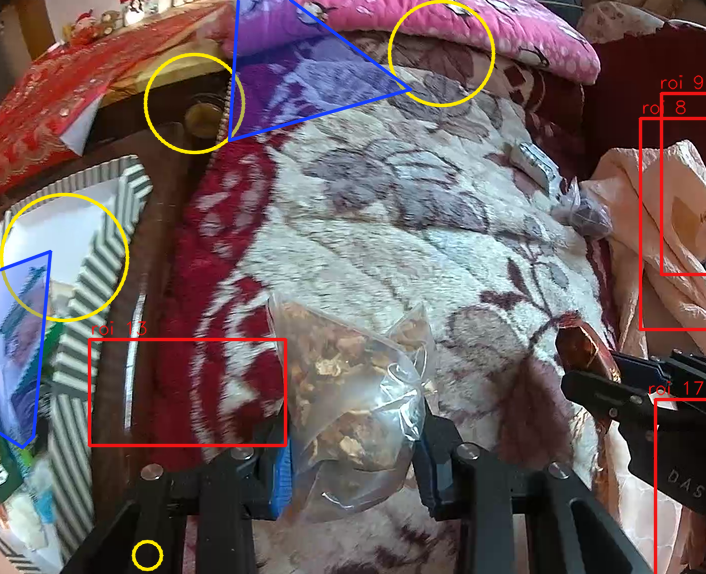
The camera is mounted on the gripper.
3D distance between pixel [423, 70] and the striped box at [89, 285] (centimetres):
40.8
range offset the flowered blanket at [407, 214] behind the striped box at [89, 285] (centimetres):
7.0
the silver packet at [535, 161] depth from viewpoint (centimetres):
27.2
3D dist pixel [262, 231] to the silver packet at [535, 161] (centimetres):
28.3
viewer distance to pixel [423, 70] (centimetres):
31.5
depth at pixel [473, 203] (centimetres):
22.0
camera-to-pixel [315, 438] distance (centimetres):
8.0
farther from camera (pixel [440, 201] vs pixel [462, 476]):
pixel [440, 201]
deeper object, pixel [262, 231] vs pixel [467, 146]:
pixel [467, 146]
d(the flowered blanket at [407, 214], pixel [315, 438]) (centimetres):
16.8
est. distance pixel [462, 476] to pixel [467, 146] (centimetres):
31.3
